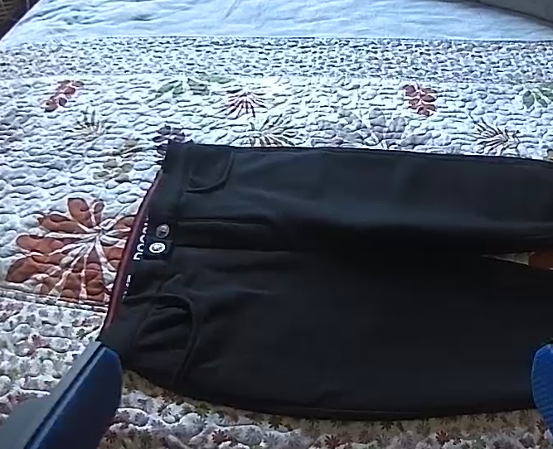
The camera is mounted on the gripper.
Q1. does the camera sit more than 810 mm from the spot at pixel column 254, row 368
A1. no

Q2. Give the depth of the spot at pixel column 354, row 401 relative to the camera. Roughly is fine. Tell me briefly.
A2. 440 mm, roughly.

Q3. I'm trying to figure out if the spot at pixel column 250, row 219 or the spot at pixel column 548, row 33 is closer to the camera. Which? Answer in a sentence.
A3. I'd say the spot at pixel column 250, row 219.

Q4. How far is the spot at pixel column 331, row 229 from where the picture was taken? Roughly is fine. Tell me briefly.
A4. 571 mm, roughly.

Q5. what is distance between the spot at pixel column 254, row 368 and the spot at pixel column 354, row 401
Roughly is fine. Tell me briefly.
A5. Roughly 98 mm.

